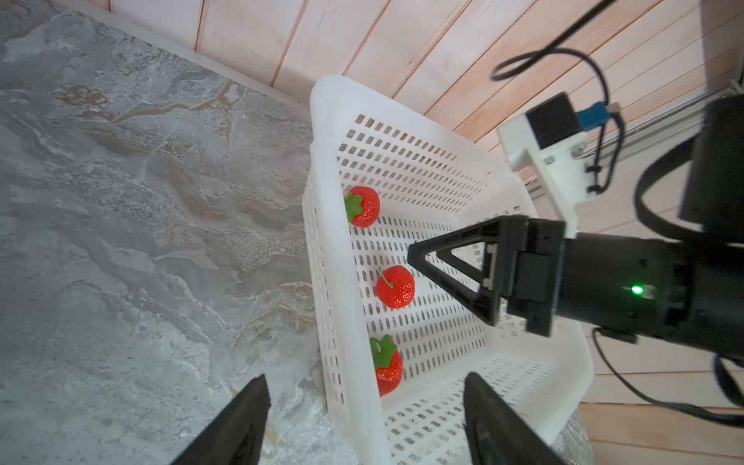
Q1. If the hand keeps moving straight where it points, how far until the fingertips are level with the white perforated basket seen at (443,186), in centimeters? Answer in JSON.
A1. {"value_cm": 24.5}

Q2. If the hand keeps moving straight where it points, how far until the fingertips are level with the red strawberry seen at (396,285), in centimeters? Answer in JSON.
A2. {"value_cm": 13.6}

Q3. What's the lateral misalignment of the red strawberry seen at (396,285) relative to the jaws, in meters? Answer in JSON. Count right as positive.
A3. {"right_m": 0.029}

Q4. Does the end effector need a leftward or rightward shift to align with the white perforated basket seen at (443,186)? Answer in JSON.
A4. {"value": "right"}

